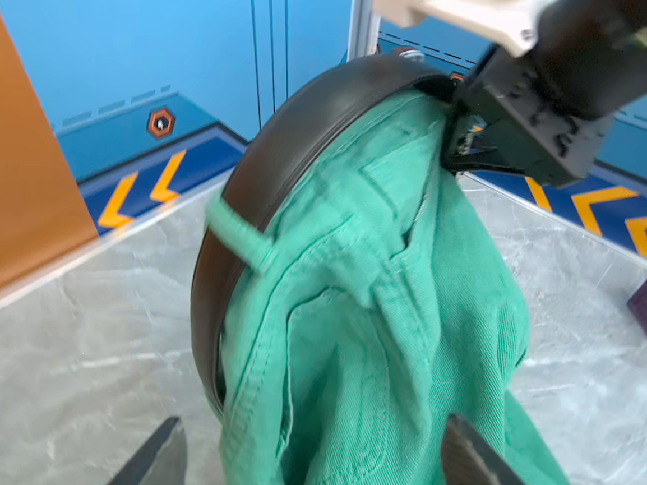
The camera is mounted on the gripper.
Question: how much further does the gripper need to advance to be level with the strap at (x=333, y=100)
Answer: roughly 127 mm

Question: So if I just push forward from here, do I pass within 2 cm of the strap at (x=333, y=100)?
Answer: no

